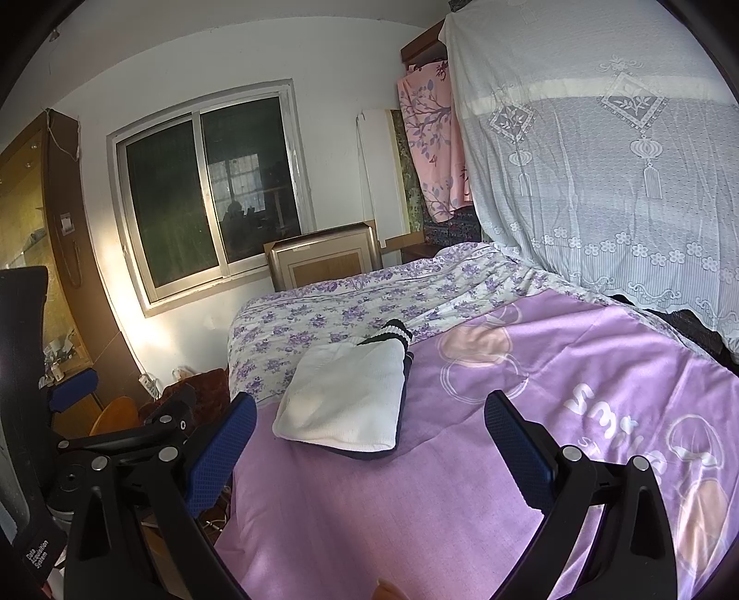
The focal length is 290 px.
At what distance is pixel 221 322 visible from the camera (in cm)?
152.2

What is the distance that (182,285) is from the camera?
4.784ft

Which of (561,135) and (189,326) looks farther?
(189,326)

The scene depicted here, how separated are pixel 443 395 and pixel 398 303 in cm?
38.5

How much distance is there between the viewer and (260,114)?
1.280 m

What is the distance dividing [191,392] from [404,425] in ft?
1.035

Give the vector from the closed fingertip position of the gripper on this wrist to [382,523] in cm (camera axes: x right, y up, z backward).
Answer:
(1.0, -19.7, -12.4)

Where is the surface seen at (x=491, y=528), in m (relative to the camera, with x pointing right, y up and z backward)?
(0.129, -0.232, -0.220)

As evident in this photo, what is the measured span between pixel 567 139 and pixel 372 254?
127.8 cm

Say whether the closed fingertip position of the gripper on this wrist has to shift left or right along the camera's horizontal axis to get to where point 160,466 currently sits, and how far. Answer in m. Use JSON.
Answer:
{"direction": "left", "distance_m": 0.065}

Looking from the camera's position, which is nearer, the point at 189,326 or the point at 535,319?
the point at 535,319

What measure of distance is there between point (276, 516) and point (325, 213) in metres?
1.575

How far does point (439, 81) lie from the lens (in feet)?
3.503

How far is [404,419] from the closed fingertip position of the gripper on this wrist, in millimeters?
304

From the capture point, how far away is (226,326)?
1.542 metres

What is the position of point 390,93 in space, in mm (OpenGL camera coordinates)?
(113, 1375, -1372)

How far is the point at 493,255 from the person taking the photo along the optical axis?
3.306ft

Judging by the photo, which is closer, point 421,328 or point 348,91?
point 421,328

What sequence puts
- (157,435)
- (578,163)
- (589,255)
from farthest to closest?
(589,255), (578,163), (157,435)

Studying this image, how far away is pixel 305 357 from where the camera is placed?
0.467m

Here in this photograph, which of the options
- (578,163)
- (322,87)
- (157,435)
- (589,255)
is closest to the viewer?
(157,435)

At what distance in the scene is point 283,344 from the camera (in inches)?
25.87

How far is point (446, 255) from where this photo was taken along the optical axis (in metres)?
1.069

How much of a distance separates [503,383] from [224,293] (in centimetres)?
152.5

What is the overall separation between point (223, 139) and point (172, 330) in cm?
117.0

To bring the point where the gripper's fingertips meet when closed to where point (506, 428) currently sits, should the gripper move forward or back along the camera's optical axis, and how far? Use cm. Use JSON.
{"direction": "back", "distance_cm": 3.6}

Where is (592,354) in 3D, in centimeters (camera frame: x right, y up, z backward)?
(43.4, -8.0, -42.9)
